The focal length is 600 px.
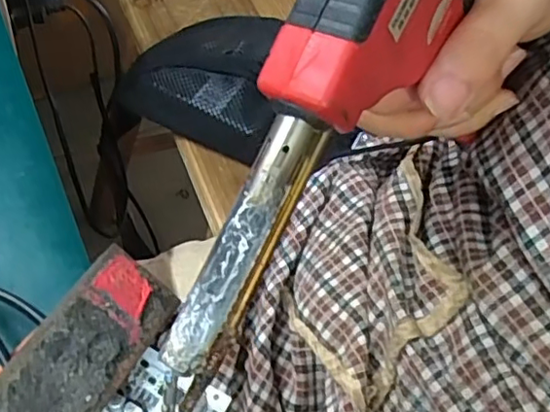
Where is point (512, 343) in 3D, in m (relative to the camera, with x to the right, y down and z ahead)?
(0.094, 0.055, 0.262)

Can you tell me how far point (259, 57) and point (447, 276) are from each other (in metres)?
0.308

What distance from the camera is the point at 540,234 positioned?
246mm

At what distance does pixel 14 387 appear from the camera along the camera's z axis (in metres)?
0.181

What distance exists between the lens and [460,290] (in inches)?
11.55

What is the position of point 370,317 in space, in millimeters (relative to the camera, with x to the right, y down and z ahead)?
(46, 55, 314)

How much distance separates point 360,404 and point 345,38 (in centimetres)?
18.6

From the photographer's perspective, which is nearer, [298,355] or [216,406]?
[216,406]

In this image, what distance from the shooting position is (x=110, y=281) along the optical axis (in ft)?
0.672

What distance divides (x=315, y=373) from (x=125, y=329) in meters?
0.168

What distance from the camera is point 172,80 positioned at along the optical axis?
542 millimetres

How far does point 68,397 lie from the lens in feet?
0.615

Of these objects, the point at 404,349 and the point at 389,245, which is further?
the point at 389,245

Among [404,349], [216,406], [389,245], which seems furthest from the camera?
[389,245]

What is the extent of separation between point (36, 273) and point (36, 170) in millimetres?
55

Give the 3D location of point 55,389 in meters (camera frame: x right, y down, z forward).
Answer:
(-0.068, 0.057, 0.186)

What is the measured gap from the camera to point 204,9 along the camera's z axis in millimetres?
695

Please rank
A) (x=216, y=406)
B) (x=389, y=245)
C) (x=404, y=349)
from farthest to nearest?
(x=389, y=245) → (x=404, y=349) → (x=216, y=406)

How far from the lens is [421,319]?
0.303 meters

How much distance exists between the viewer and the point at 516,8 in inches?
8.38

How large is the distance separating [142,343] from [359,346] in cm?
13.5

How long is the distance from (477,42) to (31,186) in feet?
0.658
